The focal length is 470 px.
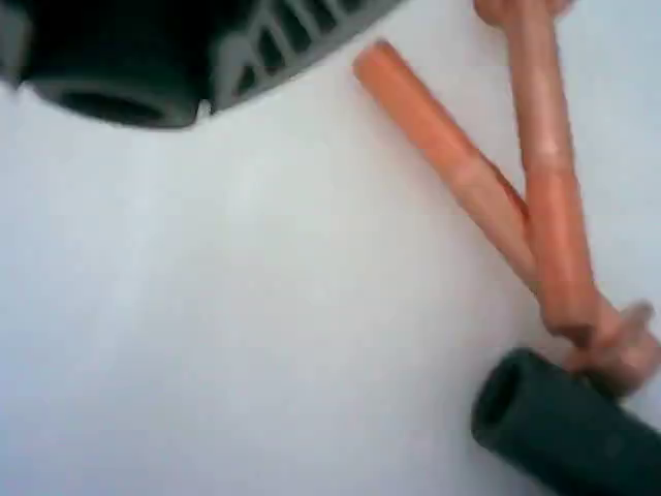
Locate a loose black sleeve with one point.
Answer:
(568, 424)

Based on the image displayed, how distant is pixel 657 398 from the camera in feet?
0.640

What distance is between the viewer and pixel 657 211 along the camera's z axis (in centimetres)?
18.1

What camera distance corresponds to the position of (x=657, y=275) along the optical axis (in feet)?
0.608
